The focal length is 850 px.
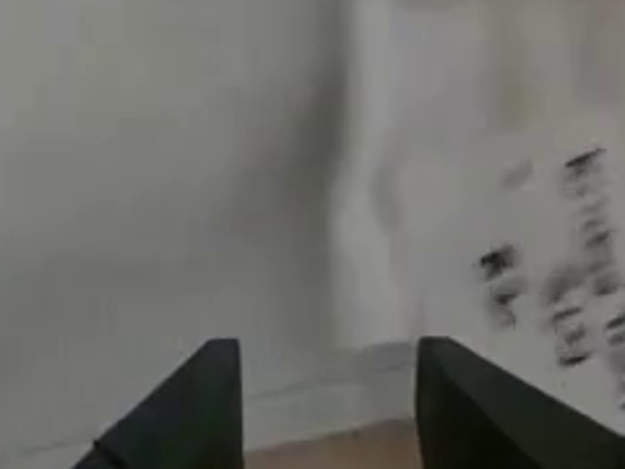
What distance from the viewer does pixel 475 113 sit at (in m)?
0.15

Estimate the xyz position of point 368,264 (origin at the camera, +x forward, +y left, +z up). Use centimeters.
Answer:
(14.9, -0.9, -0.5)

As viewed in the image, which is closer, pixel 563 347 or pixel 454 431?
pixel 454 431

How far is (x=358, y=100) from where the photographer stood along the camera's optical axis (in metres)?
0.15

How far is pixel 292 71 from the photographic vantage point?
0.14 metres

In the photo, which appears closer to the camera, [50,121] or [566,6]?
[50,121]

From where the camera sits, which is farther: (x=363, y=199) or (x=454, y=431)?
(x=363, y=199)

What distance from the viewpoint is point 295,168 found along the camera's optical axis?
0.14 m

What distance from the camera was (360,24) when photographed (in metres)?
0.15

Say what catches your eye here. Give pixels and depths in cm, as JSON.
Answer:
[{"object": "printed label", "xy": [582, 287], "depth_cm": 15.7}]

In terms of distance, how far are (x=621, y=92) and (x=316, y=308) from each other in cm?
7.1

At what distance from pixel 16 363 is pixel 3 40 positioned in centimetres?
4.9

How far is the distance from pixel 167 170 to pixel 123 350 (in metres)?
0.03

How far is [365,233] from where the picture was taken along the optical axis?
14.9 cm

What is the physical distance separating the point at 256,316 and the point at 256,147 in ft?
0.09

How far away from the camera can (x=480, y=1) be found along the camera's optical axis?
0.506 ft

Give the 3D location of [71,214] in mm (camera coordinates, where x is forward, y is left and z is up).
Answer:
(129, 38, 3)

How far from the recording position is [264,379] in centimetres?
14.4
